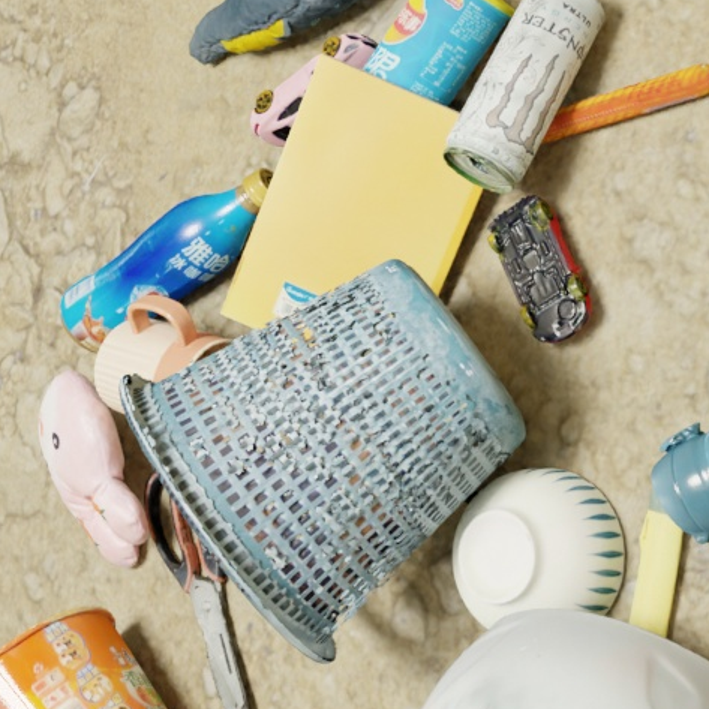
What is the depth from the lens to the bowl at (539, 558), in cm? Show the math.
Edges: (452, 548), (625, 548)
True size across the view ≈ 11.3 cm
Size in pixels = 625 - 452 = 173 px
Focal length ≈ 1380 px
Distance from the camera = focal length · true size / size in pixels = 1380 · 11.3 / 173 = 90.1 cm
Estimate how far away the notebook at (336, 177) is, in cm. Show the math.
Edges: (360, 70), (255, 327)
True size across the view ≈ 20.0 cm
Size in pixels = √((360 - 255)² + (327 - 70)²) = 278 px
Distance from the camera = focal length · true size / size in pixels = 1380 · 20.0 / 278 = 99.3 cm
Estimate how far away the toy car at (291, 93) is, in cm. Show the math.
Edges: (255, 135), (359, 33)
True size across the view ≈ 11.2 cm
Size in pixels = √((359 - 255)² + (135 - 33)²) = 146 px
Distance from the camera = focal length · true size / size in pixels = 1380 · 11.2 / 146 = 105.9 cm
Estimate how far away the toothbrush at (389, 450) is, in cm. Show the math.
Edges: (305, 442), (497, 442)
True size across the view ≈ 13.9 cm
Size in pixels = 497 - 305 = 192 px
Distance from the camera = focal length · true size / size in pixels = 1380 · 13.9 / 192 = 99.9 cm
